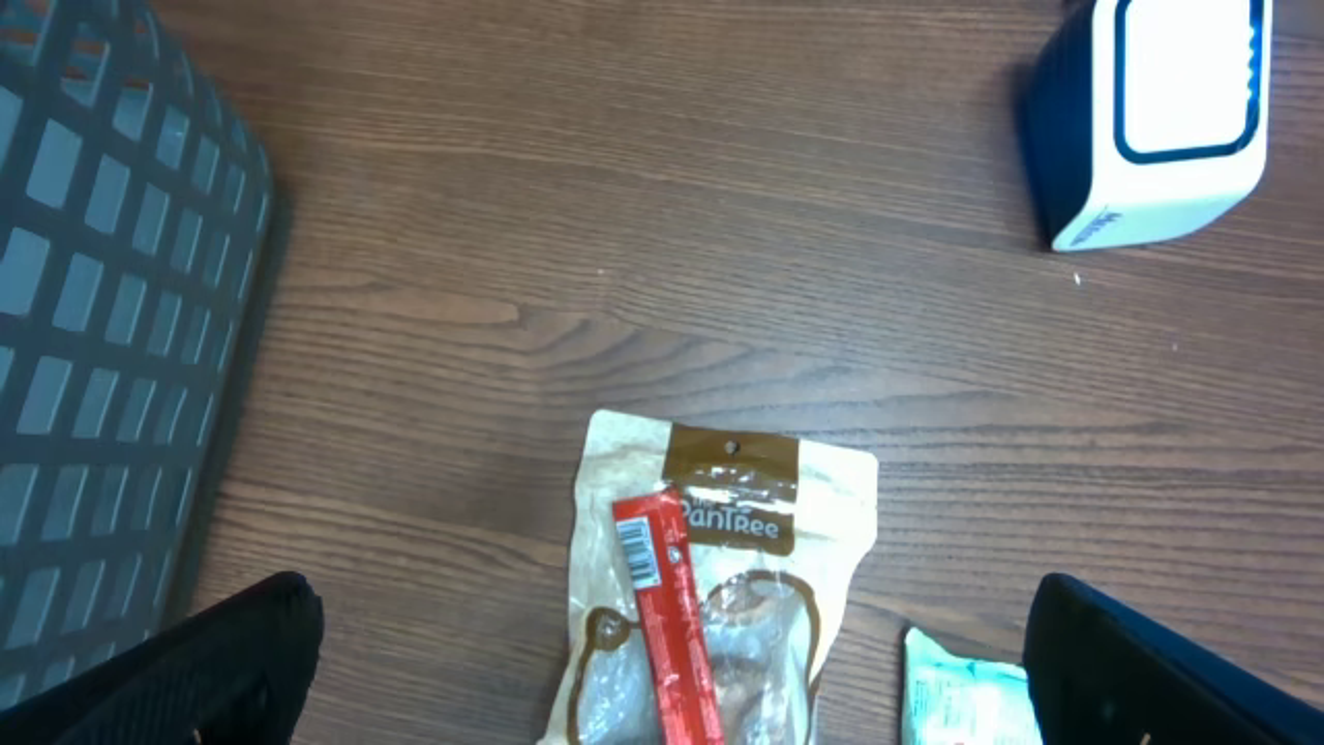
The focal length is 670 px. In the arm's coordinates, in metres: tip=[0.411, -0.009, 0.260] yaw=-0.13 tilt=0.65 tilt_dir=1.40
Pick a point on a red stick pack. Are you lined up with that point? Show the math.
Red stick pack: pixel (650, 516)
Going straight down, the gripper lands at: (647, 540)
Gap right in the image ≈ 0.002 m
Gap up in the image ≈ 0.011 m
Image right, in the arm's axes = (cos(yaw), sin(yaw)) = (cos(-0.13), sin(-0.13)) = (0.992, -0.130)
Image up, in the arm's axes = (-sin(yaw), cos(yaw)) = (0.130, 0.992)
Move = gap right × image right + gap up × image up = 0.002 × (0.992, -0.130) + 0.011 × (0.130, 0.992) = (0.003, 0.011) m
Goal = tip + move = (0.411, -0.009) + (0.003, 0.011) = (0.414, 0.002) m
Length of the move = √(0.003² + 0.011²) = 0.011 m
Lined up (within 0.02 m)? 0.011 < 0.02, so yes
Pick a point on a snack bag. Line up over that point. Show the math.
Snack bag: pixel (778, 493)
Going straight down, the gripper lands at: (647, 540)
Gap right in the image ≈ 0.066 m
Gap up in the image ≈ 0.024 m
Image right, in the arm's axes = (cos(yaw), sin(yaw)) = (cos(-0.13), sin(-0.13)) = (0.992, -0.130)
Image up, in the arm's axes = (-sin(yaw), cos(yaw)) = (0.130, 0.992)
Move = gap right × image right + gap up × image up = 0.066 × (0.992, -0.130) + 0.024 × (0.130, 0.992) = (0.069, 0.015) m
Goal = tip + move = (0.411, -0.009) + (0.069, 0.015) = (0.480, 0.006) m
Length of the move = √(0.069² + 0.015²) = 0.071 m
Lined up before the move (within 0.02 m)? 0.071 ≥ 0.02, so no
